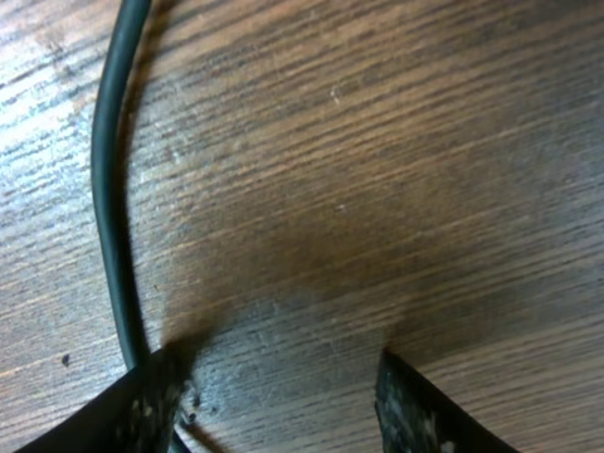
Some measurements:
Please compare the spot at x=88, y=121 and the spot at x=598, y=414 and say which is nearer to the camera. the spot at x=88, y=121
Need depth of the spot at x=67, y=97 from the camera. around 7.2 cm
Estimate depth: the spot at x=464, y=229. around 8.5 cm
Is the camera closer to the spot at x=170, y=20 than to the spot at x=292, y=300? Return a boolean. true
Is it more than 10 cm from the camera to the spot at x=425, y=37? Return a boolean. false
